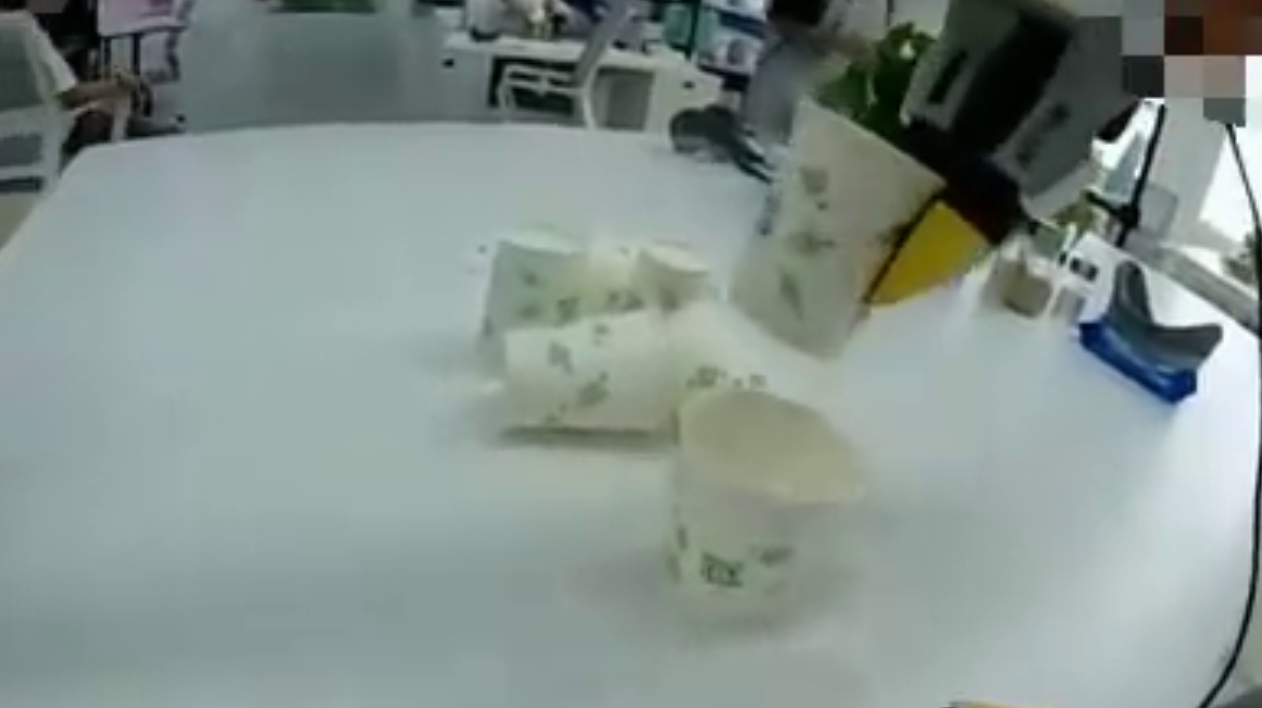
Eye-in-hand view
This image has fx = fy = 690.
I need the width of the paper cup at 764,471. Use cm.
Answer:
6.4 centimeters
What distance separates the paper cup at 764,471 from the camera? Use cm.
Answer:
25.7 centimeters
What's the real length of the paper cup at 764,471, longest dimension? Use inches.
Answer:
3.7 inches
